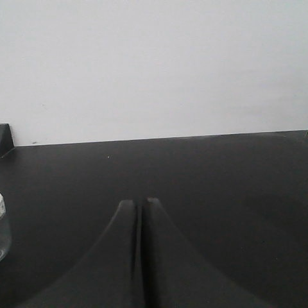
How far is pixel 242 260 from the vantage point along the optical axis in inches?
15.58

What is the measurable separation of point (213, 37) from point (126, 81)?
245 mm

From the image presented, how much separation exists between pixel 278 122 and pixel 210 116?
0.187m

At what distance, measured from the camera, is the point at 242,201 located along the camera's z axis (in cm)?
53.3

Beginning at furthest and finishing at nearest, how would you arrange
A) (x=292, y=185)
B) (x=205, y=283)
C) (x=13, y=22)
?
(x=13, y=22) > (x=292, y=185) > (x=205, y=283)

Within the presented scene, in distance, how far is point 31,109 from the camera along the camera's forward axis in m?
0.842

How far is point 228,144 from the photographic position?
802mm

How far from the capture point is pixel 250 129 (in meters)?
0.886

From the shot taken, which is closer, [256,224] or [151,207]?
[151,207]

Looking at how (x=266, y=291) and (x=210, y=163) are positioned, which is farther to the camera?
(x=210, y=163)

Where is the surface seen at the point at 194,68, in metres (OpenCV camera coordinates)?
(0.105, -0.222, 0.817)

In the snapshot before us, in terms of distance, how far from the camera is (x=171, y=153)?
2.486 ft

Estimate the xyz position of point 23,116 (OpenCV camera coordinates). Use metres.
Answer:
(-0.355, -0.103, 0.848)

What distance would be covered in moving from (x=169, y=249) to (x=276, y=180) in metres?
0.563

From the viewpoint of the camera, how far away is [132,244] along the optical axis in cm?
8.9

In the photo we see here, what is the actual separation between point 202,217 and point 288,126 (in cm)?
52.7

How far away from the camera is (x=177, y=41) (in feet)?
2.585

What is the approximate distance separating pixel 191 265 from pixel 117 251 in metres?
0.019

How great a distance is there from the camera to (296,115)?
879mm

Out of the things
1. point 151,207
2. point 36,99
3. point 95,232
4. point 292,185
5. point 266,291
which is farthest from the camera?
point 36,99

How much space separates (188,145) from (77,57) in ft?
1.181

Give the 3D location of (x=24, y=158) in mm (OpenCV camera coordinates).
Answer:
(-323, 10, 778)

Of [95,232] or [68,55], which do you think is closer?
[95,232]
